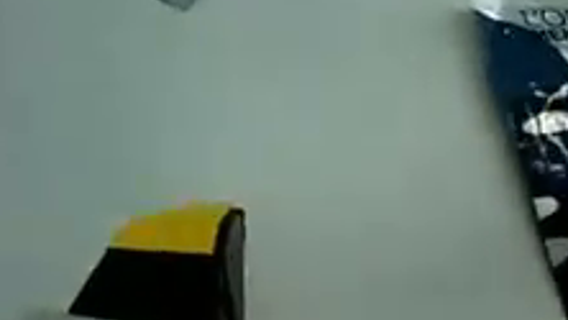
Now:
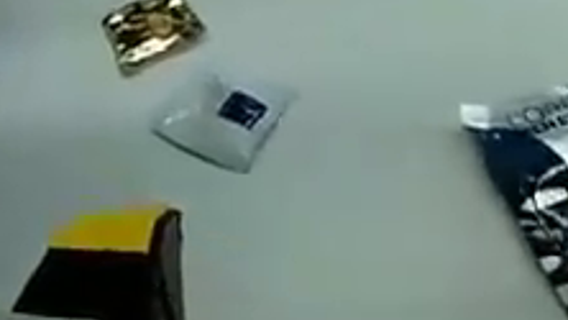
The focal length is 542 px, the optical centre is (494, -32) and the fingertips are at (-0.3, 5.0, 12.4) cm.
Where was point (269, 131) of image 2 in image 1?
out of view
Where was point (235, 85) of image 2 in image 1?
out of view
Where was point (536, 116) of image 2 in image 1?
[555, 19]
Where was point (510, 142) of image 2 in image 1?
[521, 42]
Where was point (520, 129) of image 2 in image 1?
[535, 30]
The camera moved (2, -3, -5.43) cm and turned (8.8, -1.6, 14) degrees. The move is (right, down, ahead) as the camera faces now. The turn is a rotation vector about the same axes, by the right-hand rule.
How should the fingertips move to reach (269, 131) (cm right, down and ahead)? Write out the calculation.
Match in image 1: out of view, so can't triangulate
Depth ≈ 26.0 cm
Right of the camera ≈ -11.9 cm
Down from the camera ≈ 8.7 cm
From the fingertips = (right, down, depth) - fingertips = (-11.9, 8.7, 26.0) - (-0.3, 5.0, 12.4) = (-11.6, 3.7, 13.6) cm
Would closing now pinch that exact spot? no
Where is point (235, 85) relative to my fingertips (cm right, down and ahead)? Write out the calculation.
Match in image 1: out of view, so can't triangulate
Depth ≈ 28.1 cm
Right of the camera ≈ -14.9 cm
Down from the camera ≈ 6.7 cm
From the fingertips = (right, down, depth) - fingertips = (-14.9, 6.7, 28.1) - (-0.3, 5.0, 12.4) = (-14.6, 1.7, 15.7) cm
Would closing now pinch that exact spot? no
